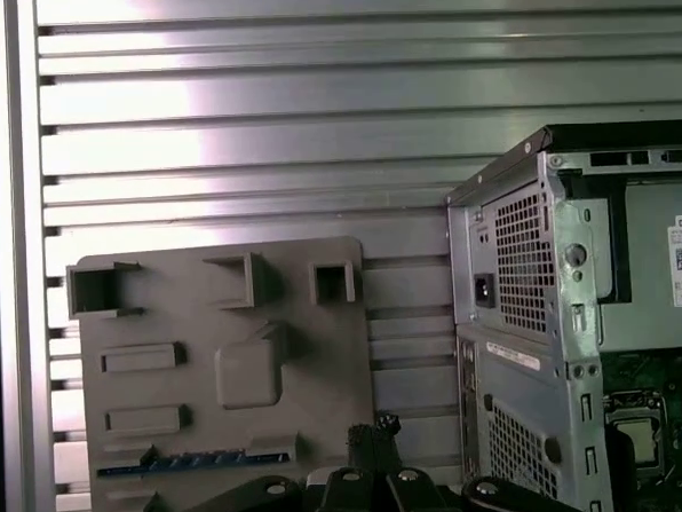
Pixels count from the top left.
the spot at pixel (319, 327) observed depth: 13.7 inches.
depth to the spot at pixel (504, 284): 11.3 inches.
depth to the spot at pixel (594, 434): 7.3 inches.
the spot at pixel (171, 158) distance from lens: 14.1 inches.
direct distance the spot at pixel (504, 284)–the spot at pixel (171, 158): 10.4 inches.
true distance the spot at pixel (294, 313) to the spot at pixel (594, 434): 8.5 inches.
